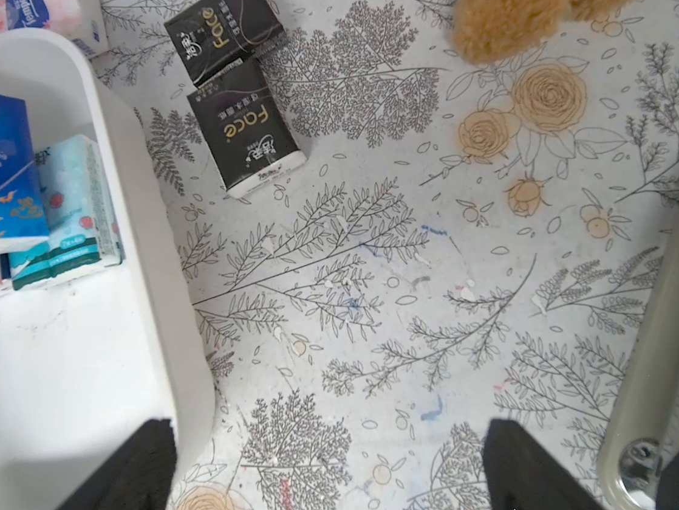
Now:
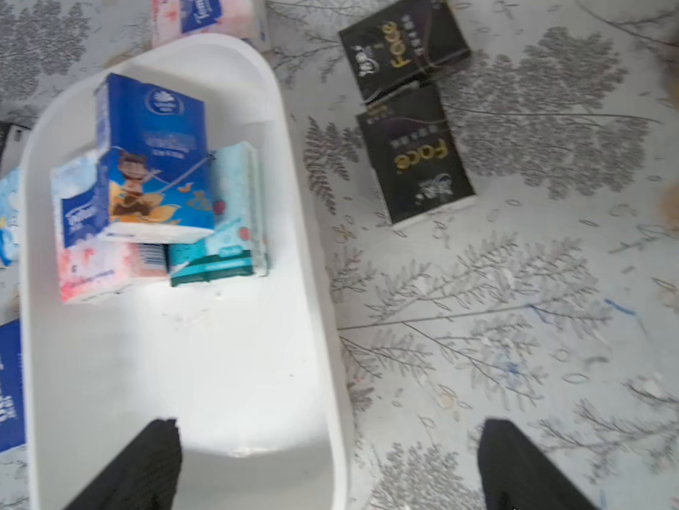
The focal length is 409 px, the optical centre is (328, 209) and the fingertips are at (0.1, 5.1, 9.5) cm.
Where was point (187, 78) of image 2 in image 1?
[5, 78]
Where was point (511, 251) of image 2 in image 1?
[341, 199]
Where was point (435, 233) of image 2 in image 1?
[276, 195]
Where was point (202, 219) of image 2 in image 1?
[32, 228]
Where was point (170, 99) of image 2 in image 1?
out of view
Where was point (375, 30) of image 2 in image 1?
[196, 17]
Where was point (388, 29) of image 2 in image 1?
[208, 14]
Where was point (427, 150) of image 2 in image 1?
[251, 116]
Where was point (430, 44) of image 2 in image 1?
[244, 23]
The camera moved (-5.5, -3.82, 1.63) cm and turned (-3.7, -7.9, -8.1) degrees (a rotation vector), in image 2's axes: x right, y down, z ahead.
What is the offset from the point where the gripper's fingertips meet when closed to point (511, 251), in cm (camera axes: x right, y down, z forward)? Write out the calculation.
In image 1: (341, 199)
Lens distortion: small
Without the rotation = (341, 199) rotated by (3.7, 7.9, 8.1) degrees = (401, 178)
Shift in x = 401 − 511 = -110 px
Pixels from centre = 401 − 328 = 73 px
Depth = (focal length × move right − pixels from centre × move ahead) / shift = (409 × (-5.5) − 73 × 1.63) / (-110) = (-2249.5 − 118.99) / (-110) = -2368.49 / (-110) = 21.5 cm
Right of the camera = (x − centre x) × depth / focal length = (511 − 328) × 21.5 / 409 = 9.6 cm
Down from the camera = (y − centre y) × depth / focal length = (251 − 209) × 21.5 / 409 = 2.2 cm
Offset = (right, down, depth) − fingertips = (9.6, 2.2, 21.5) − (0.1, 5.1, 9.5) = (9.5, -2.9, 12.0) cm
If I closed now, would that point be between the fingertips? no
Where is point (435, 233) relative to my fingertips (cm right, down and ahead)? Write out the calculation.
In image 1: (276, 195)
Lens distortion: small
Without the rotation = (276, 195) rotated by (3.7, 7.9, 8.1) degrees = (337, 166)
Shift in x = 337 − 435 = -98 px
Pixels from centre = 337 − 328 = 9 px
Depth = (focal length × move right − pixels from centre × move ahead) / shift = (409 × (-5.5) − 9 × 1.63) / (-98) = (-2249.5 − 14.67) / (-98) = -2264.17 / (-98) = 23.1 cm
Right of the camera ≈ 6.0 cm
Down from the camera ≈ 1.2 cm
Offset = (right, down, depth) − fingertips = (6.0, 1.2, 23.1) − (0.1, 5.1, 9.5) = (5.9, -3.9, 13.6) cm
If I closed now, would that point be between the fingertips? no
